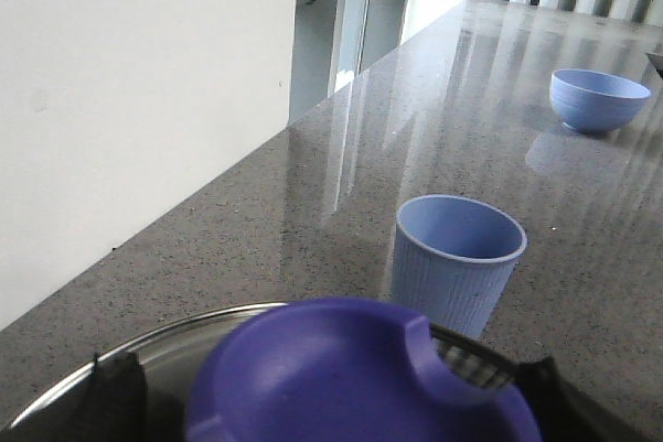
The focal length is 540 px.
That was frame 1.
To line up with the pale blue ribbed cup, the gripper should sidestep right.
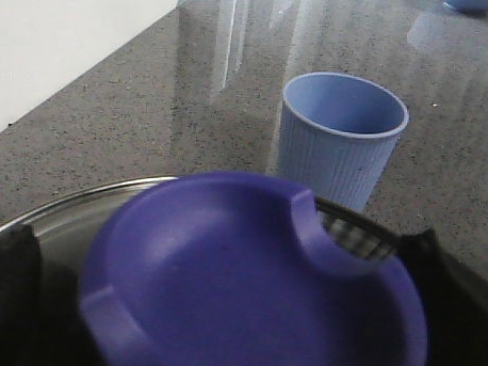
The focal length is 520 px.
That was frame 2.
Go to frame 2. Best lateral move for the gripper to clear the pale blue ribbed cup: left.
